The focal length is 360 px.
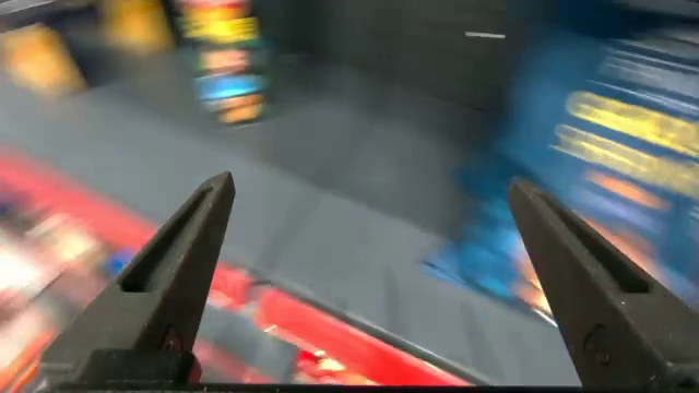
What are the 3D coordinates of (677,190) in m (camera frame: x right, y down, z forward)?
(0.212, -0.003, 0.228)

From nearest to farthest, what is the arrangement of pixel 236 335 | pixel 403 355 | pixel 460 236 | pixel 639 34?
pixel 639 34, pixel 403 355, pixel 460 236, pixel 236 335

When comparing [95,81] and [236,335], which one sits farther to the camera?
[236,335]

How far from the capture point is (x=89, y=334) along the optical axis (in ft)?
0.216

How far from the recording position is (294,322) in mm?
321

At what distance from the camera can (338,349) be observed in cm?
31.3

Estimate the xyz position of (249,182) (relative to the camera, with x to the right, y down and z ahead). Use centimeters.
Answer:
(-10.5, -1.3, 38.8)

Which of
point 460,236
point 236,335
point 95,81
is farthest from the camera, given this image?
point 236,335

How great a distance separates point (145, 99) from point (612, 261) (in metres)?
0.515

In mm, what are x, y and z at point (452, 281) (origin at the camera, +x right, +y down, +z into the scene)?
(97, 79, 328)

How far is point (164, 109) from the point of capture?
0.453m

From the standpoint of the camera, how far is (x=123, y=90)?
46.9cm

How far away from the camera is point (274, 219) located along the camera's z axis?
1.180 feet

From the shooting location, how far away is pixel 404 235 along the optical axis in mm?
359

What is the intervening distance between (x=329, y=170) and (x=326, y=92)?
13.9 cm

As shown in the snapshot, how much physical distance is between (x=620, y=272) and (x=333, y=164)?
0.347m

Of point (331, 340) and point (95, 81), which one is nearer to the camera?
point (331, 340)

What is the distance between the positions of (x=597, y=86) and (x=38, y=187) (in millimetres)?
499

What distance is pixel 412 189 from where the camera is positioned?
1.308ft

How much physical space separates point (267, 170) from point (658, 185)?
13.34 inches

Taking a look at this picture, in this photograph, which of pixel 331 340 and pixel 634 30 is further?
pixel 331 340

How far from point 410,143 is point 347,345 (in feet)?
0.821

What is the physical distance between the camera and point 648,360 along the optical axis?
0.210 ft
